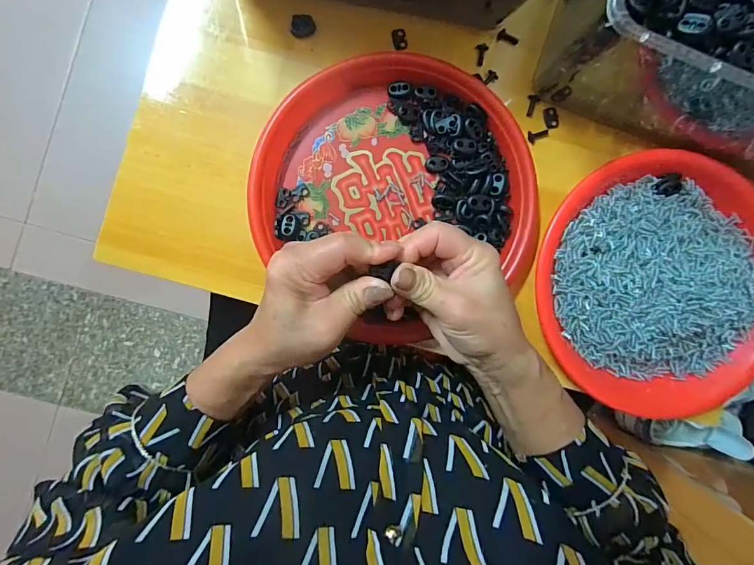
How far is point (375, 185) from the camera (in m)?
0.33
